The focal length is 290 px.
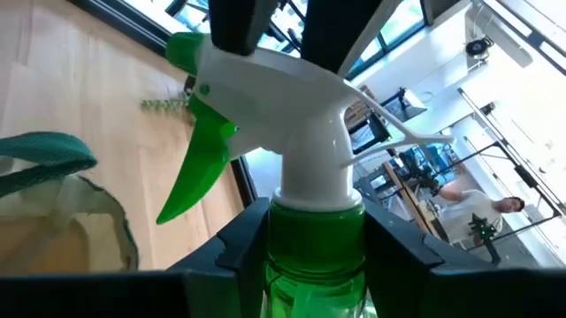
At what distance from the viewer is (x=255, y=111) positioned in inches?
3.52

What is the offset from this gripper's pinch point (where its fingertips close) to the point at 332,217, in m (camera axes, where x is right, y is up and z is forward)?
(0.001, 0.002, -0.030)

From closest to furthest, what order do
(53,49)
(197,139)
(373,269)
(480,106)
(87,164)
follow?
(373,269), (197,139), (87,164), (53,49), (480,106)

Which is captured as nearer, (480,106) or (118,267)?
(118,267)

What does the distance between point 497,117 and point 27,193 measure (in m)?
6.009

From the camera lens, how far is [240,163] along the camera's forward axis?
1.804 feet

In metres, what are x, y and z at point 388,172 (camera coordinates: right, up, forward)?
(1.156, -0.161, 3.330)

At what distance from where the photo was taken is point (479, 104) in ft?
16.472

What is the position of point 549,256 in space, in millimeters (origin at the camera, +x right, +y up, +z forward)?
(3161, -1191, 3438)

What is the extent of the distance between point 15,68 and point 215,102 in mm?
347

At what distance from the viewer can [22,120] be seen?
27.9cm

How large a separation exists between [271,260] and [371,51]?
5.959 meters

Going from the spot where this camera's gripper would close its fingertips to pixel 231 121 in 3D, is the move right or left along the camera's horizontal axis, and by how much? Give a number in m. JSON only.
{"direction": "left", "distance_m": 0.032}

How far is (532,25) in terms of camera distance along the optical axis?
253.5 centimetres

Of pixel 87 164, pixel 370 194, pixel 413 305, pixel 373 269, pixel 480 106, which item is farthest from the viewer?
pixel 480 106

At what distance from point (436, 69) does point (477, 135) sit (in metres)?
1.396

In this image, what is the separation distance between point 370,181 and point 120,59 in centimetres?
340.6

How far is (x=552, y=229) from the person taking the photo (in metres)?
3.477

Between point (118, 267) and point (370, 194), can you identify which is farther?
point (370, 194)

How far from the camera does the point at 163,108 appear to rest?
0.468m

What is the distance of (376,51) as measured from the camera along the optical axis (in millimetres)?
5431

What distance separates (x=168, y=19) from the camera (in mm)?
641

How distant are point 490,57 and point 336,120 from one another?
20.003 feet

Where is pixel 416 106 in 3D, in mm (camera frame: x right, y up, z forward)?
(1594, 657, 3563)

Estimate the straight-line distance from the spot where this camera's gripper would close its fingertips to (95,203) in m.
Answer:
0.117

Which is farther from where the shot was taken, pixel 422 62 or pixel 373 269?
pixel 422 62

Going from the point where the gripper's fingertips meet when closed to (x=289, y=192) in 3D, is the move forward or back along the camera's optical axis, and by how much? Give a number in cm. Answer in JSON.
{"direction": "back", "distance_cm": 2.5}
